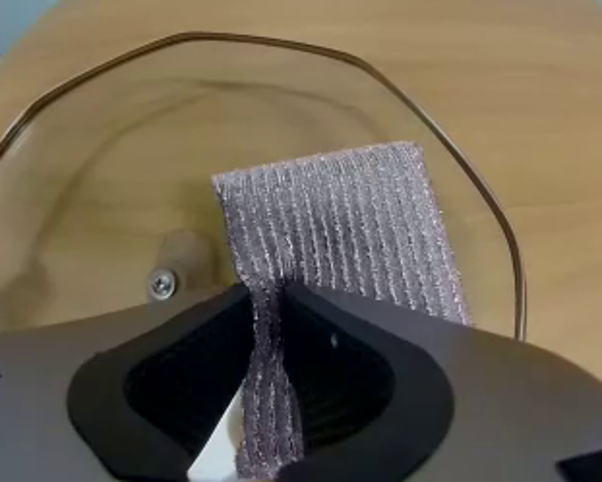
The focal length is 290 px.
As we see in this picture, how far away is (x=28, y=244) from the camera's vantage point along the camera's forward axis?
18.6cm

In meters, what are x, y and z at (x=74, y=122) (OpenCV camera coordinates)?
(-0.223, -0.102, 0.219)

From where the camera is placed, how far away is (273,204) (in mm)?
122

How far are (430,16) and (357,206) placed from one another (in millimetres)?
275

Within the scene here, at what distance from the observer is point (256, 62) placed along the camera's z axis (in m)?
0.228

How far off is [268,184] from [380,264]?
0.057m

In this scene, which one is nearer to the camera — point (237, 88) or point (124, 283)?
point (124, 283)

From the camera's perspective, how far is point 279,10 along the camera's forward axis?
0.251 metres

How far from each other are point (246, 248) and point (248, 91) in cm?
16.0

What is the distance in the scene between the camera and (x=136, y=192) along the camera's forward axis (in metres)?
0.196

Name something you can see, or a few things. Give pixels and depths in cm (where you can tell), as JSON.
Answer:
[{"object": "silvery mesh scrubbing cloth", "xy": [343, 223]}, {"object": "lid", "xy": [119, 138], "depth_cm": 21.2}]

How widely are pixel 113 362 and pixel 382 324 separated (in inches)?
2.71

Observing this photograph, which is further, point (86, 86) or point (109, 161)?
point (86, 86)

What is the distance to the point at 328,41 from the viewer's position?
0.233 metres

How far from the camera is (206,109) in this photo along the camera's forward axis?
0.215 m

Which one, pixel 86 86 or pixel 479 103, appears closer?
pixel 479 103

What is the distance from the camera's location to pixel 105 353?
63 mm

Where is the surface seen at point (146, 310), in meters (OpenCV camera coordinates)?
(-0.046, 0.024, 0.086)
